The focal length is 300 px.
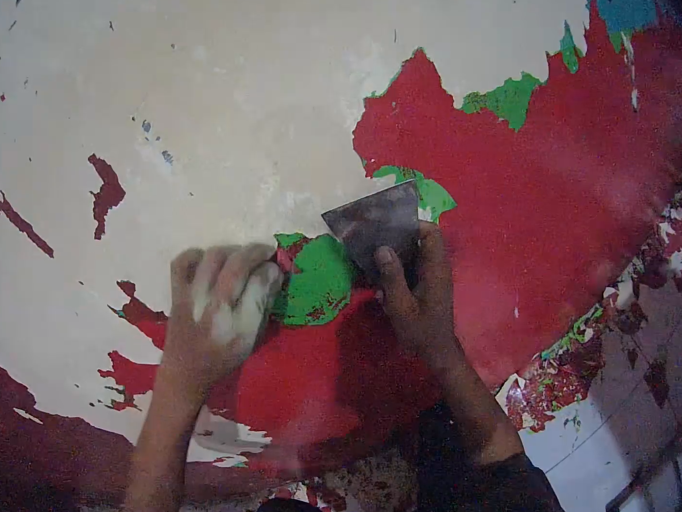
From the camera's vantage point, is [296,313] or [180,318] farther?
[296,313]

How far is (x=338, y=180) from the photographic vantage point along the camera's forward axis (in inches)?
8.57

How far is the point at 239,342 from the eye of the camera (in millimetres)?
192

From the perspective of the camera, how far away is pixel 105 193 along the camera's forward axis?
15.6cm

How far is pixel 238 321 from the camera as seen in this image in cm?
19.0

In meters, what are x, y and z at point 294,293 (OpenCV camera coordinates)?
(-0.042, 0.034, 0.267)

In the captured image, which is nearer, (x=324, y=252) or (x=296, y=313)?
(x=324, y=252)

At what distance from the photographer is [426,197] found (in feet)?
0.822

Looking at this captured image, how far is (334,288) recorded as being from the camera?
0.914 ft

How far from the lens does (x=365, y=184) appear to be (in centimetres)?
22.6

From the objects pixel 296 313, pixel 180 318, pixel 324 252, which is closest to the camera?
pixel 180 318

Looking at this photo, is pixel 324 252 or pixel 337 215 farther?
pixel 324 252

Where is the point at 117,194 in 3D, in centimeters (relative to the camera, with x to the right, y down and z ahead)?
(-15.2, -4.5, 16.1)

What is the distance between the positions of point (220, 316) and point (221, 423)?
12.01 inches

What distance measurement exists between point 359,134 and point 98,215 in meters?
0.199

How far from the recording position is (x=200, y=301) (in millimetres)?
187

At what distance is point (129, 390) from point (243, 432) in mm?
214

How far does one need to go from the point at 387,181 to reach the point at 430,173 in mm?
42

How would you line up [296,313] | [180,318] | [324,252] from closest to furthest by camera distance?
[180,318], [324,252], [296,313]

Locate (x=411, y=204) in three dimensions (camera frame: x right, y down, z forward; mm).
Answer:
(55, -39, 223)

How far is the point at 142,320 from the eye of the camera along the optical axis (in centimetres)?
22.7

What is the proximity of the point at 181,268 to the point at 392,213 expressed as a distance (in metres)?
0.162

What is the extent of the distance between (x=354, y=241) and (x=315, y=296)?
7.2 centimetres
